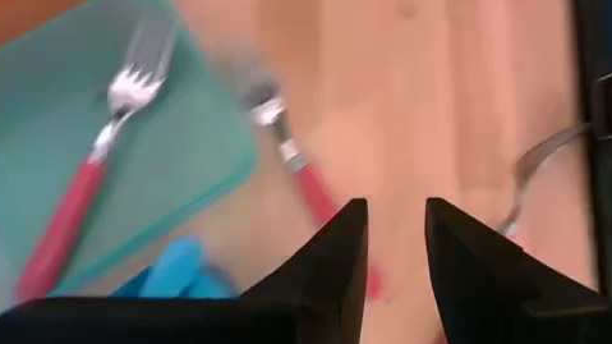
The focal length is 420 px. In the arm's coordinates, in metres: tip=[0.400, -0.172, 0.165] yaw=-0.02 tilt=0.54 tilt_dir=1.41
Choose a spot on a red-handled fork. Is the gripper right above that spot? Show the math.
Red-handled fork: pixel (96, 157)
Going straight down, the gripper lands at: (350, 218)
Offset right in the image ≈ -0.158 m
Offset up in the image ≈ 0.036 m
Image right, in the arm's axes = (cos(yaw), sin(yaw)) = (cos(-0.02), sin(-0.02)) = (1.000, -0.020)
Image up, in the arm's axes = (-sin(yaw), cos(yaw)) = (0.020, 1.000)
Move = offset right · image right + offset up · image up = -0.158 · (1.000, -0.020) + 0.036 · (0.020, 1.000) = (-0.157, 0.039) m
Target = tip + move = (0.400, -0.172) + (-0.157, 0.039) = (0.243, -0.133) m
Distance to move = √((-0.157)² + 0.039²) = 0.162 m
Lined up (within 0.02 m)? 0.162 ≥ 0.02, so no
